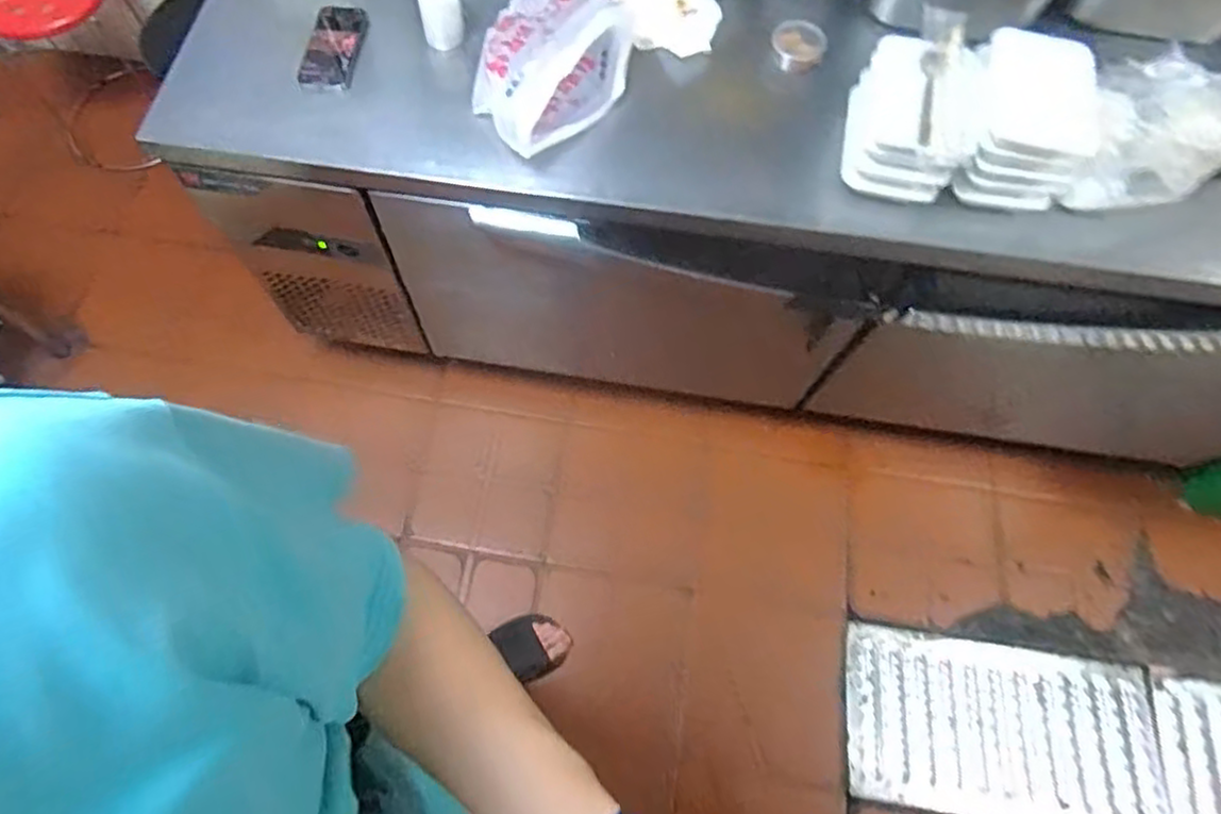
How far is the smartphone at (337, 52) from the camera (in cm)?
103.7
